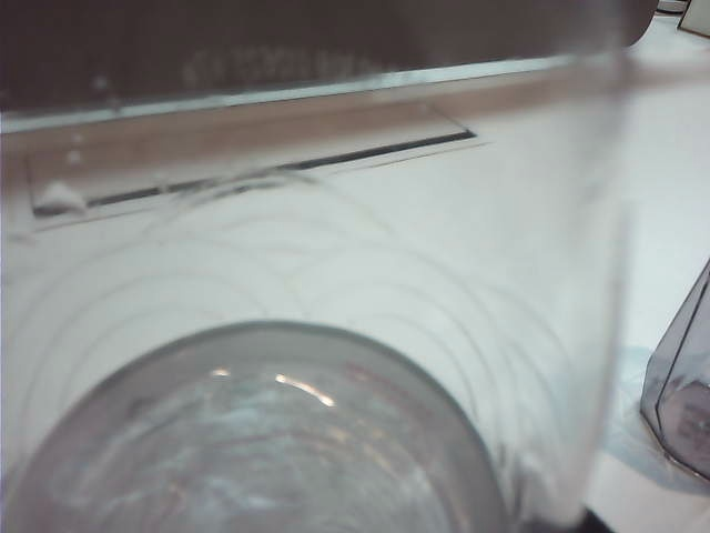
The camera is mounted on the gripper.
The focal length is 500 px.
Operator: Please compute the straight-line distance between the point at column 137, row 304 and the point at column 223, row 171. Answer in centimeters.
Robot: Approximately 15.8 cm
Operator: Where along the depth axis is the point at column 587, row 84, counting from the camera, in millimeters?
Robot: Approximately 655 mm
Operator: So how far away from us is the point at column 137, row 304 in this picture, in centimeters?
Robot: Approximately 27.8 cm
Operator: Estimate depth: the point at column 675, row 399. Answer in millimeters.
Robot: Approximately 221 mm
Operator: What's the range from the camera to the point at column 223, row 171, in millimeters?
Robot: Approximately 402 mm
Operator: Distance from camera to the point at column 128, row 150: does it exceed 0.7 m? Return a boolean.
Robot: False
